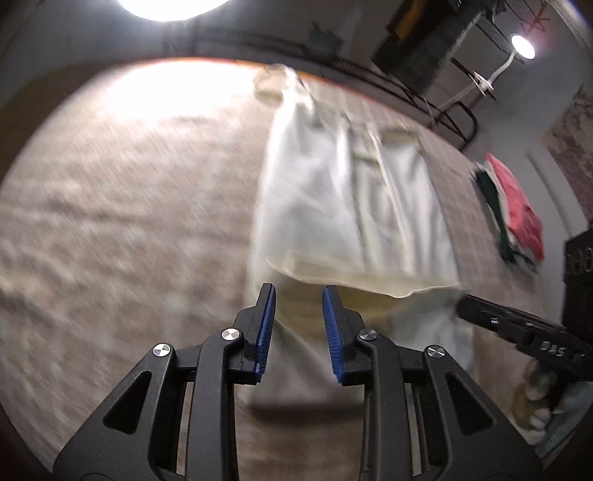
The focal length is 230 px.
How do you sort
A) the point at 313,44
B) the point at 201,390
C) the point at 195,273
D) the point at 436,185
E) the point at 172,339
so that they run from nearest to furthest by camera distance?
the point at 201,390 → the point at 172,339 → the point at 195,273 → the point at 436,185 → the point at 313,44

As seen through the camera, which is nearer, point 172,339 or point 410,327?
point 172,339

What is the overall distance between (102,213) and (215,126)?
14.4cm

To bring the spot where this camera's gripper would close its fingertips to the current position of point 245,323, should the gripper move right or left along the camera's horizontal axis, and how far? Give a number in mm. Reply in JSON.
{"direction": "left", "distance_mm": 21}

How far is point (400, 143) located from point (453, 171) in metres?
0.162

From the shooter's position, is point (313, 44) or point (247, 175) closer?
point (247, 175)

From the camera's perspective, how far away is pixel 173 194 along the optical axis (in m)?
0.162

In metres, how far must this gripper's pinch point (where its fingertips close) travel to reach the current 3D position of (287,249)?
0.036

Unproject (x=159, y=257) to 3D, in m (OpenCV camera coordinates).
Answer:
(-0.095, 0.016, 0.135)

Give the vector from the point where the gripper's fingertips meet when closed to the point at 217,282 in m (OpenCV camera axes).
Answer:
(-0.052, -0.003, 0.009)

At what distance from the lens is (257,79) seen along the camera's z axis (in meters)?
0.296

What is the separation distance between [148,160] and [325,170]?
0.558 feet

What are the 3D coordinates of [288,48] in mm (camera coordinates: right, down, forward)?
(-36, -767, 708)

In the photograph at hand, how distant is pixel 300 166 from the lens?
199mm

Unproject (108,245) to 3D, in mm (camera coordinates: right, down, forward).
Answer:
(-140, 9, 125)

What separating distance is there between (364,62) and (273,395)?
1.516 metres

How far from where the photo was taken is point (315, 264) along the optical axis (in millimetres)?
147

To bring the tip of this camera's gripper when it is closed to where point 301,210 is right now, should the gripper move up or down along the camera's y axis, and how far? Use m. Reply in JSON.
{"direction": "up", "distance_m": 0.053}

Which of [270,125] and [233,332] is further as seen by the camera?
[270,125]

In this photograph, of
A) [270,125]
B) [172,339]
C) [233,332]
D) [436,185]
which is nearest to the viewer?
[233,332]

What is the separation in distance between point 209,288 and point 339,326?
8.9cm

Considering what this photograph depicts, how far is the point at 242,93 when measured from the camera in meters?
0.261

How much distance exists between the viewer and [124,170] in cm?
15.9

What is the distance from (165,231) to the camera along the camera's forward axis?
5.73 inches

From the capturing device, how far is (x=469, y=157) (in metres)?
1.197

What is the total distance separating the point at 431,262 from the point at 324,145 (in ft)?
0.541

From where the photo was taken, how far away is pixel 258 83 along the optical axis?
0.941ft
